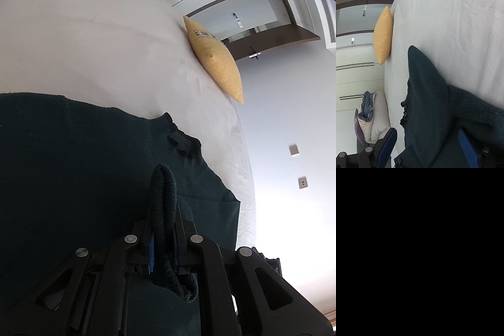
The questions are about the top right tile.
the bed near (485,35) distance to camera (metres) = 0.076
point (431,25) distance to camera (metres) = 0.172
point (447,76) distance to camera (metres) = 0.138
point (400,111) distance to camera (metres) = 0.498
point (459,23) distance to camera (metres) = 0.106
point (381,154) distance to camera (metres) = 0.065
